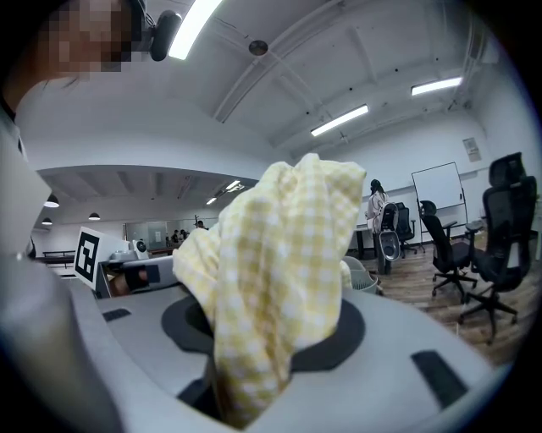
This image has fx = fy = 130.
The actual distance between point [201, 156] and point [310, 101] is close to 219 centimeters.
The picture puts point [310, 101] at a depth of 182 centimeters.
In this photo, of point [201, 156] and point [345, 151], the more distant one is point [345, 151].
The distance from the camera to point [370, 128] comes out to 207 centimeters.
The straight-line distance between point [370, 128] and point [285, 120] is 197 centimeters.
